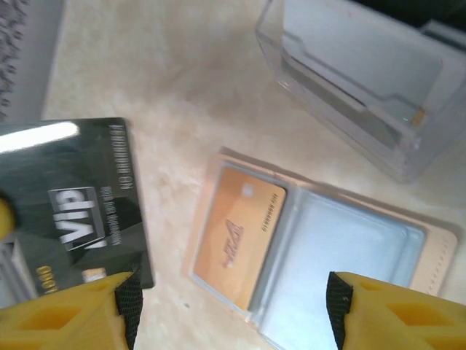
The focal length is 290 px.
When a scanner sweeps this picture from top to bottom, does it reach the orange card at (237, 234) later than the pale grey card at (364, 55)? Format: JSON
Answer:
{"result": "yes"}
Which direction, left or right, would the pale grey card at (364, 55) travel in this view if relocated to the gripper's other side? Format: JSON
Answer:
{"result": "left"}
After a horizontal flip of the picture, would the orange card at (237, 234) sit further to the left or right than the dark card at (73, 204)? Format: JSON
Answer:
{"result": "left"}
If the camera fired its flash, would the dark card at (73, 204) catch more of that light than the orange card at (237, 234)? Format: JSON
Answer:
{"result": "yes"}
